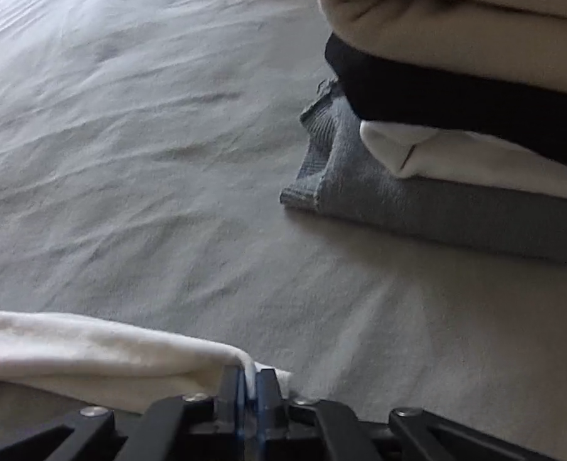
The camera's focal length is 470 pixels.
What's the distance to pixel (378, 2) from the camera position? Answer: 15.7 cm
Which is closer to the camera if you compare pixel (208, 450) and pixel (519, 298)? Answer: Pixel (208, 450)
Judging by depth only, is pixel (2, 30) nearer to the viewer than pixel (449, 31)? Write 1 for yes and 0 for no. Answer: 0
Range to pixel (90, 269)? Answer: 23.5 cm
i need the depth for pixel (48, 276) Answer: 23.5 cm
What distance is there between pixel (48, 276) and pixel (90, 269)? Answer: 2.8 cm
